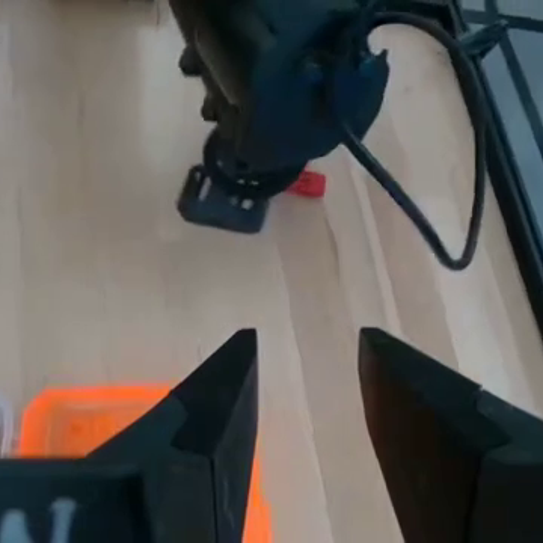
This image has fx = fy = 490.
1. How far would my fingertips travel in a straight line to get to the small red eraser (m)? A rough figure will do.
approx. 0.32 meters
